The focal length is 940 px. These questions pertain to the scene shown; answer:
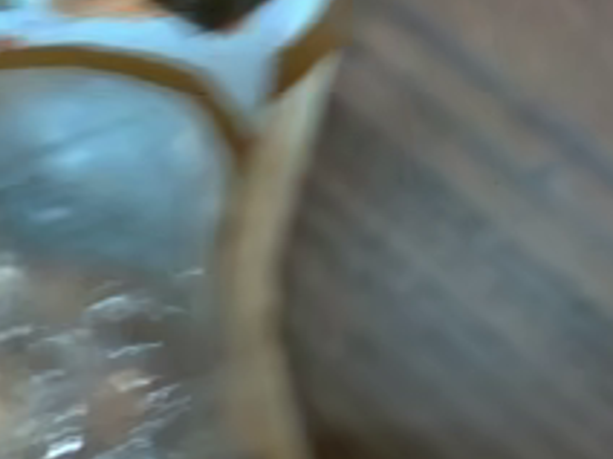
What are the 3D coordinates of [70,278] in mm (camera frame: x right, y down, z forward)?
(-36, 7, 139)

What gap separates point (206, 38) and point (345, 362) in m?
0.070

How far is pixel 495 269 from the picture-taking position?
176mm

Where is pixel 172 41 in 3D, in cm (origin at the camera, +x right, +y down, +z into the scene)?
(-1.9, -2.5, 12.9)

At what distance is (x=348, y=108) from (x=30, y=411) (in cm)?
8.0

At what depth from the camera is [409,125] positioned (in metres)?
0.177

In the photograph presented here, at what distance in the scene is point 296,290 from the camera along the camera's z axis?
17.4 centimetres

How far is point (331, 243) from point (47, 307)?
0.057 metres

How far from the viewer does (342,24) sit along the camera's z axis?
0.583 feet

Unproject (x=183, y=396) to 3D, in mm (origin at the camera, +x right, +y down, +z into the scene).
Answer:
(-19, 26, 142)

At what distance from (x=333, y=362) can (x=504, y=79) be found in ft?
0.196

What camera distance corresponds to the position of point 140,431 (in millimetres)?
141

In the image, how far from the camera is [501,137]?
0.582ft

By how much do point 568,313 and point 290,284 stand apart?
5.1 centimetres

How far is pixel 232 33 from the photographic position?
5.15 inches

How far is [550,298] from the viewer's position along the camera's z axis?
0.578ft

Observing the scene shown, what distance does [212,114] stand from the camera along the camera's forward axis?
0.435 ft

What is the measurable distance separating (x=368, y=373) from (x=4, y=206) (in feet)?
0.242
